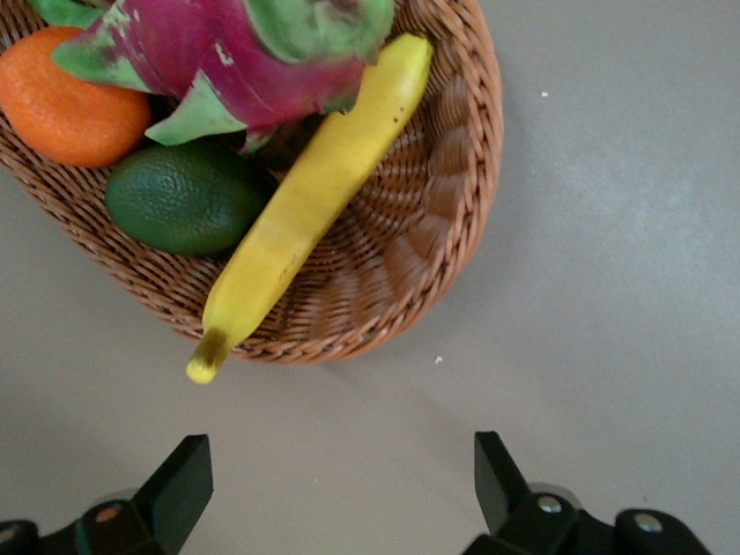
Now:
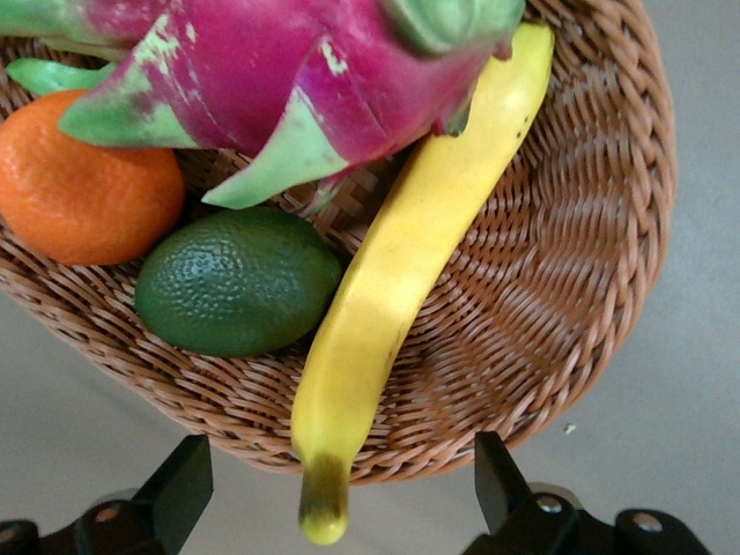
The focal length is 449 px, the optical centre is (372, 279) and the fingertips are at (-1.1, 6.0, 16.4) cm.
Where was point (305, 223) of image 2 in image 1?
[240, 161]
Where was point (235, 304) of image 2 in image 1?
[171, 213]
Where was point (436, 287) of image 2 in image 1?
[343, 228]
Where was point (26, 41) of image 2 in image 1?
out of view
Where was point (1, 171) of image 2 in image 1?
[7, 86]
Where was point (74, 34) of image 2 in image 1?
out of view
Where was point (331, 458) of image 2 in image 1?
[219, 332]
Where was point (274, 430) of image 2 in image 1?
[198, 313]
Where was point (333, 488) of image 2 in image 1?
[212, 349]
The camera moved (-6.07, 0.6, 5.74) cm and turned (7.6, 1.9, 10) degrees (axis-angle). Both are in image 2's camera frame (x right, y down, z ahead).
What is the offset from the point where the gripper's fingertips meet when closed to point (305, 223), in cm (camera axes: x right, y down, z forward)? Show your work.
Same point in image 1: (240, 161)
Lens distortion: small
Corrected for the turn = (240, 161) rotated by (-7.6, -1.9, -10) degrees = (214, 247)
Disparity in x = 214 − 305 = -91 px
Pixels from centre = 214 − 372 = -158 px
Depth = (focal length × move right − pixels from centre × move ahead) / disparity = (449 × (-6.07) − (-158) × 5.74) / (-91) = (-2725.43 − (-906.92)) / (-91) = -1818.51 / (-91) = 20.0 cm
Right of the camera = (x − centre x) × depth / focal length = (305 − 372) × 20.0 / 449 = -3.0 cm
Down from the camera = (y − centre y) × depth / focal length = (223 − 279) × 20.0 / 449 = -2.5 cm
From the fingertips = (right, down, depth) − fingertips = (-3.0, -2.5, 20.0) − (-1.1, 6.0, 16.4) = (-1.9, -8.5, 3.6) cm
Between the fingers? no
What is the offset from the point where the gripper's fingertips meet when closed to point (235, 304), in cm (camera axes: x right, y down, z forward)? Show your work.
Same point in image 1: (171, 213)
Lens distortion: small
Corrected for the turn = (171, 213) rotated by (-7.6, -1.9, -10) degrees = (151, 310)
Disparity in x = 151 − 235 = -84 px
Pixels from centre = 151 − 372 = -221 px
Depth = (focal length × move right − pixels from centre × move ahead) / disparity = (449 × (-6.07) − (-221) × 5.74) / (-84) = (-2725.43 − (-1268.54)) / (-84) = -1456.89 / (-84) = 17.3 cm
Right of the camera = (x − centre x) × depth / focal length = (235 − 372) × 17.3 / 449 = -5.3 cm
Down from the camera = (y − centre y) × depth / focal length = (304 − 279) × 17.3 / 449 = 1.0 cm
From the fingertips = (right, down, depth) − fingertips = (-5.3, 1.0, 17.3) − (-1.1, 6.0, 16.4) = (-4.2, -5.0, 0.9) cm
Between the fingers? no
